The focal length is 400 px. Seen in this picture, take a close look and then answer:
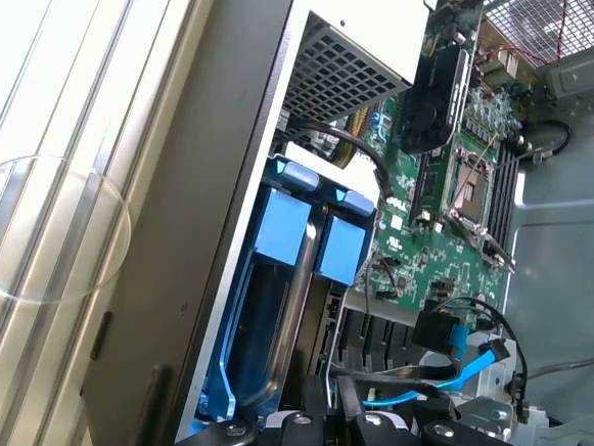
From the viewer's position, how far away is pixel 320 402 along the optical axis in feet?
0.405

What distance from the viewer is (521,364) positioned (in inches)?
13.50

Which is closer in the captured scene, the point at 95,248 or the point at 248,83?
the point at 248,83

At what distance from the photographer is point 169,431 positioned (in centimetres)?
12.1

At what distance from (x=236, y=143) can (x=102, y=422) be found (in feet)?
0.464

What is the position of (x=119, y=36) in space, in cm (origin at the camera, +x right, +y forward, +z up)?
(-12.6, 28.6, 13.2)

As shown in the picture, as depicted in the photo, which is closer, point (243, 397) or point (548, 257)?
point (243, 397)

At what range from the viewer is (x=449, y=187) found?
0.427m

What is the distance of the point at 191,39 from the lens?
311mm

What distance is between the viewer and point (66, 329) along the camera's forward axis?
0.839ft

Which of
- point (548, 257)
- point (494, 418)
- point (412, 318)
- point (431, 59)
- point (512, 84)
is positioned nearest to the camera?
point (494, 418)

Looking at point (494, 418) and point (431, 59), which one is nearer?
point (494, 418)

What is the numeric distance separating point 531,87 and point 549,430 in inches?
14.89

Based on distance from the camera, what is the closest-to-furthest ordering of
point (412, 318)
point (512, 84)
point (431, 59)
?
point (431, 59), point (412, 318), point (512, 84)

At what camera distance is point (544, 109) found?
0.496 m

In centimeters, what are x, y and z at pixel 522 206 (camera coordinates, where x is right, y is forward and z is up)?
(27.6, 48.8, 2.1)

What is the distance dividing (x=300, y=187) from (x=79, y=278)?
0.182m

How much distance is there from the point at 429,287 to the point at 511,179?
0.194 meters

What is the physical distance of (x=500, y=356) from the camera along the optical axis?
27.3 centimetres

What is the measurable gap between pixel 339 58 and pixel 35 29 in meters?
0.207

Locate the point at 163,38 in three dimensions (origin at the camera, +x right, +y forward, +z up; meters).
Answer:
(-0.100, 0.302, 0.138)

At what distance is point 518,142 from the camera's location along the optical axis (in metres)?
0.476

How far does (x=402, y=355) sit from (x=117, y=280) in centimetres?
20.2
